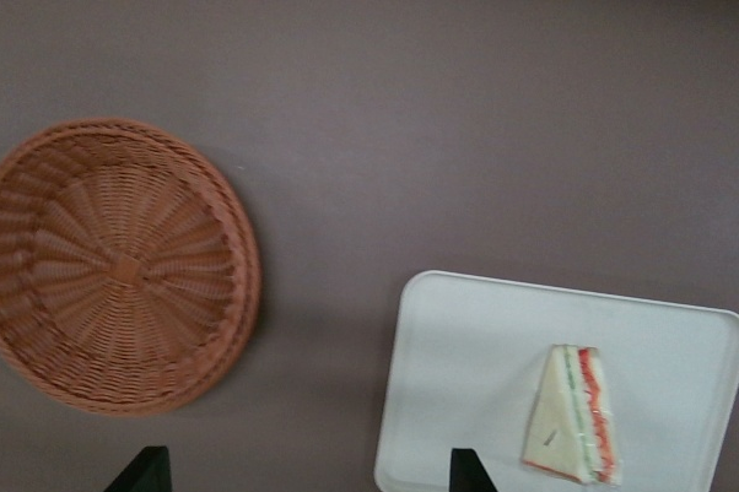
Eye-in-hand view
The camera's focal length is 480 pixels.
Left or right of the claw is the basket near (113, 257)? left
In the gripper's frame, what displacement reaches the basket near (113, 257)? left 0.235 m / up 0.042 m / forward 0.351 m
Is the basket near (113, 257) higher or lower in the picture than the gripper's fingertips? higher
